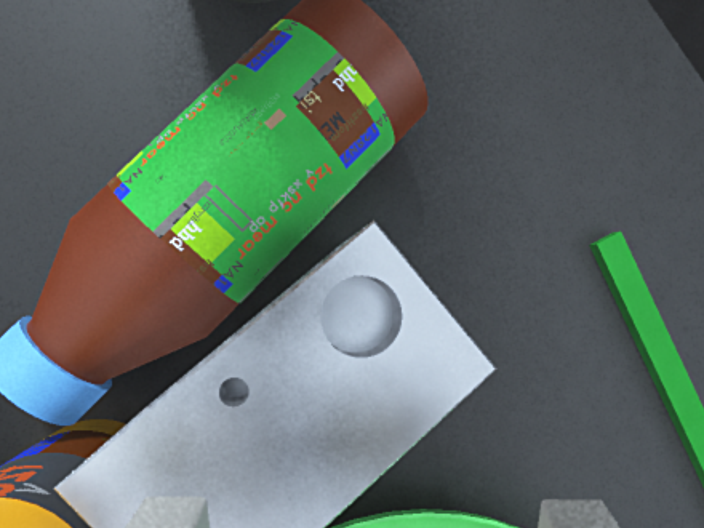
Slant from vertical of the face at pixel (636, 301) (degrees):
89
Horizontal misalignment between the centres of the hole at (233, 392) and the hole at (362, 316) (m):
0.03
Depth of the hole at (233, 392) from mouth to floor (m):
0.01
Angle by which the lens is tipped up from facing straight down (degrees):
7
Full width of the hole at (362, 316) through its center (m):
0.02
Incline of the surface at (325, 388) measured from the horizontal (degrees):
0
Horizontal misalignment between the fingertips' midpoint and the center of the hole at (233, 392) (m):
0.03
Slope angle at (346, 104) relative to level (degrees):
21
